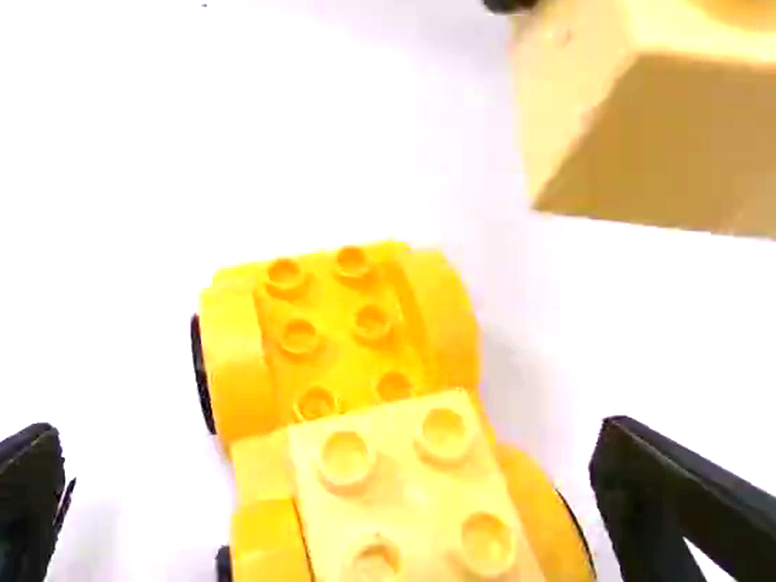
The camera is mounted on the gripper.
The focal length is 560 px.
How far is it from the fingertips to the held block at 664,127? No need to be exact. 7 cm.
